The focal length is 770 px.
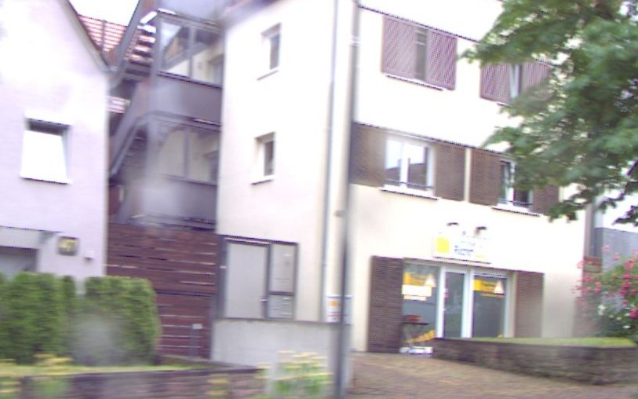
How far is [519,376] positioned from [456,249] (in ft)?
21.5

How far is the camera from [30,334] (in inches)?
422

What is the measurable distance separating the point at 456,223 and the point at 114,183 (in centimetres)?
1293

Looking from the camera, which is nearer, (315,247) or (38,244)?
(38,244)

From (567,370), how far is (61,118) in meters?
10.4

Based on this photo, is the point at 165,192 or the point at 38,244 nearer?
the point at 38,244

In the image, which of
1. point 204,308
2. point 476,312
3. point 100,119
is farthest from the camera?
point 476,312

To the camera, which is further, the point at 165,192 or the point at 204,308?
the point at 165,192

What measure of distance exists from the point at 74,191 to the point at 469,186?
10746 millimetres

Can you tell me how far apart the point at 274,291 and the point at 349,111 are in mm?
10647

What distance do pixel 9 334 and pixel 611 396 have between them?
8884mm

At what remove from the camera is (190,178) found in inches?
823

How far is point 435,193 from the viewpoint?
20.1 meters

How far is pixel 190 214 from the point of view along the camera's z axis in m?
22.0

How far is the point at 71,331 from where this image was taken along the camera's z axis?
11.1m

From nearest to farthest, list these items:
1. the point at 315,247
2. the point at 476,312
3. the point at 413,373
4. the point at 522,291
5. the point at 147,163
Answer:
1. the point at 413,373
2. the point at 315,247
3. the point at 147,163
4. the point at 522,291
5. the point at 476,312

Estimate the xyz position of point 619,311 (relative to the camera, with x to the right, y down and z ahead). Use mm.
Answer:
(7345, 2757, 20711)

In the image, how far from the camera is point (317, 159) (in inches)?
706

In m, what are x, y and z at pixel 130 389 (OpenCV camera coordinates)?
(-2.18, 2.11, 8.64)

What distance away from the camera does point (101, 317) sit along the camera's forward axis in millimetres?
11385

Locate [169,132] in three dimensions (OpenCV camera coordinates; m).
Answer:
(-4.67, -2.03, 23.95)

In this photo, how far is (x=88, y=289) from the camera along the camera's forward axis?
37.4 ft

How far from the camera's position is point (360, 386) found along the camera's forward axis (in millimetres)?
12524
